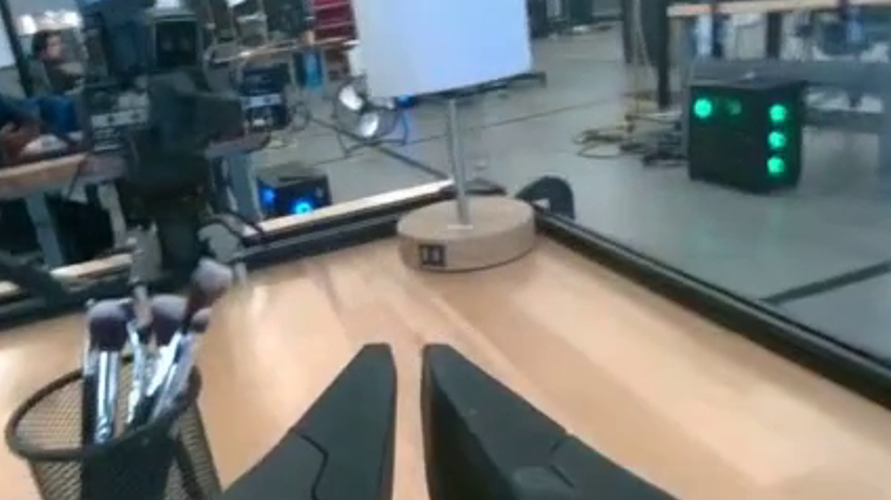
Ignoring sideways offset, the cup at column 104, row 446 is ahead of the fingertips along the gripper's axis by 7 inches.
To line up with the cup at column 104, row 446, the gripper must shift left.
